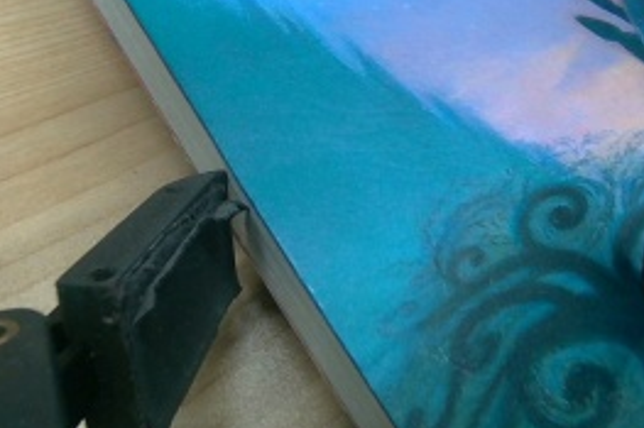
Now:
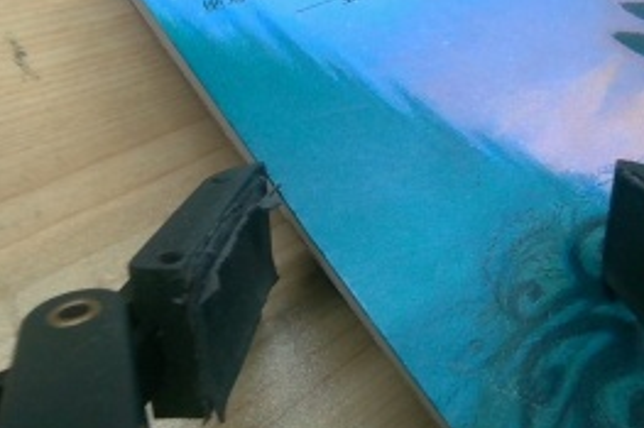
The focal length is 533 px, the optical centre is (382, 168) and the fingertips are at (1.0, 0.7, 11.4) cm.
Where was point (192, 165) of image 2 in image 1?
[111, 137]
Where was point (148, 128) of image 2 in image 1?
[63, 100]
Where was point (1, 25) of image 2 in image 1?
out of view
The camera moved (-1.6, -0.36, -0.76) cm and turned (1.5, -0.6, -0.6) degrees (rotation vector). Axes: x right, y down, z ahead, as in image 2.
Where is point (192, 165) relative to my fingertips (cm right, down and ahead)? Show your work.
In image 1: (111, 137)
Lens distortion: small
Corrected for the turn = (111, 137) rotated by (-1.5, 0.6, 0.6) degrees = (119, 148)
Disparity in x = 119 - 192 = -73 px
Pixels from centre = 119 - 382 = -263 px
Depth = (focal length × move right - pixels from centre × move ahead) / disparity = (533 × (-1.6) - (-263) × (-0.76)) / (-73) = (-852.8 - 199.88) / (-73) = -1052.68 / (-73) = 14.4 cm
Right of the camera = (x - centre x) × depth / focal length = (192 - 382) × 14.4 / 533 = -5.1 cm
Down from the camera = (y - centre y) × depth / focal length = (165 - 168) × 14.4 / 533 = -0.1 cm
Offset = (right, down, depth) - fingertips = (-5.1, -0.1, 14.4) - (1.0, 0.7, 11.4) = (-6.1, -0.8, 3.0) cm
Between the fingers? no
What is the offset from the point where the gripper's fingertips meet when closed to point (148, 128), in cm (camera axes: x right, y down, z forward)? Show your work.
In image 1: (63, 100)
Lens distortion: small
Corrected for the turn = (63, 100) rotated by (-1.5, 0.6, 0.6) degrees = (72, 111)
Disparity in x = 72 - 148 = -76 px
Pixels from centre = 72 - 382 = -310 px
Depth = (focal length × move right - pixels from centre × move ahead) / disparity = (533 × (-1.6) - (-310) × (-0.76)) / (-76) = (-852.8 - 235.6) / (-76) = -1088.4 / (-76) = 14.3 cm
Right of the camera = (x - centre x) × depth / focal length = (148 - 382) × 14.3 / 533 = -6.3 cm
Down from the camera = (y - centre y) × depth / focal length = (128 - 168) × 14.3 / 533 = -1.1 cm
Offset = (right, down, depth) - fingertips = (-6.3, -1.1, 14.3) - (1.0, 0.7, 11.4) = (-7.3, -1.8, 2.9) cm
Between the fingers? no
